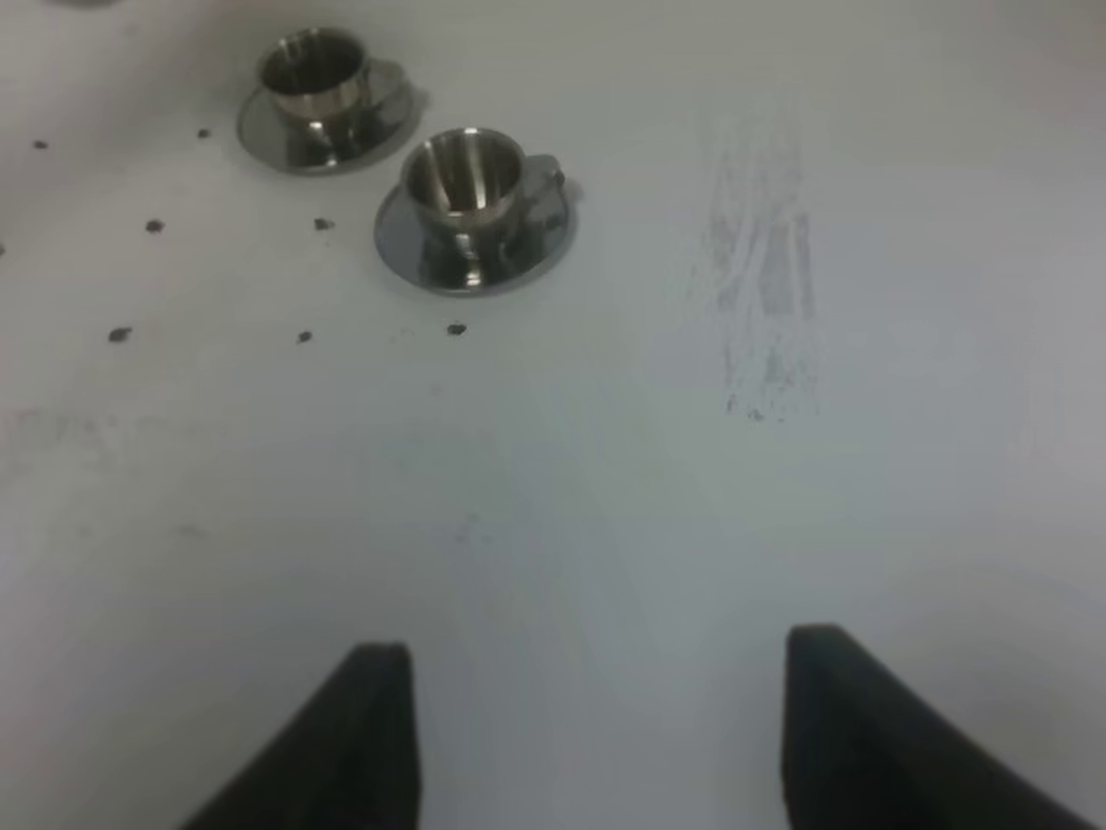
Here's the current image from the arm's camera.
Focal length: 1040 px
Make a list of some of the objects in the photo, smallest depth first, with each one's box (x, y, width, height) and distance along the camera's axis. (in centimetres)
- metal saucer: [375, 156, 200, 140], 48.6 cm
- metal cup: [401, 128, 126, 135], 49.1 cm
- metal cup: [257, 28, 111, 119], 54.4 cm
- metal saucer: [237, 59, 181, 116], 54.9 cm

